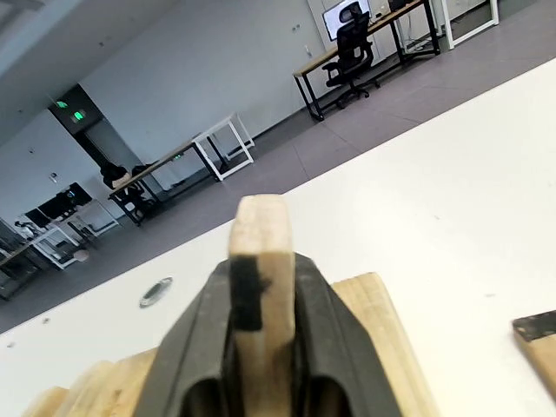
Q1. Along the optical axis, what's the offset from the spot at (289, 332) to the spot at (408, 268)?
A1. Around 13.5 cm deeper.

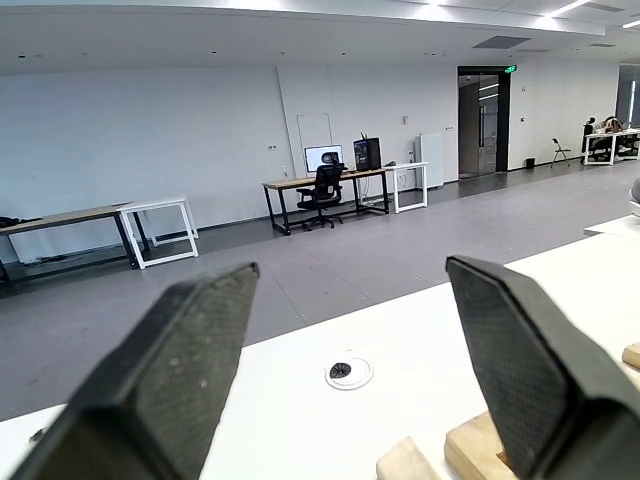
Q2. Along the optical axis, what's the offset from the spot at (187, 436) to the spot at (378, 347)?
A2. Around 35.0 cm deeper.

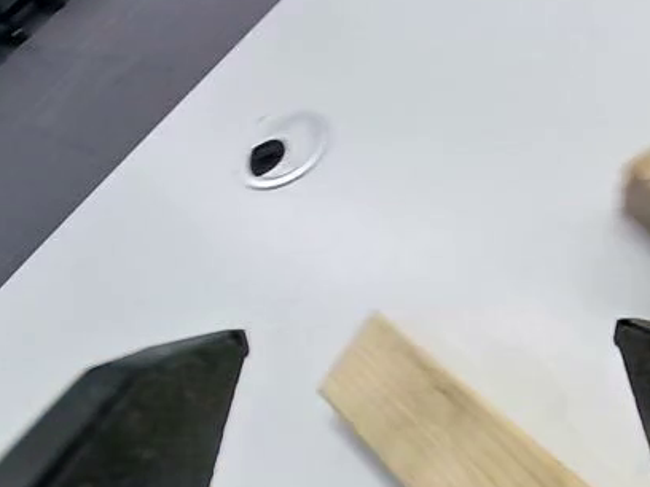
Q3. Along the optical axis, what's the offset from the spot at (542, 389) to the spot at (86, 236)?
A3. Around 18.4 cm deeper.

